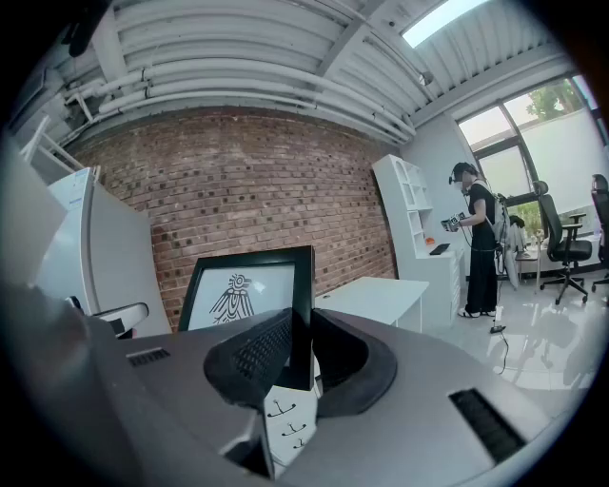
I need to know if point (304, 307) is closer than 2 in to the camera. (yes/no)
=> no
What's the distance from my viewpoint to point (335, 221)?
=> about 1224 mm
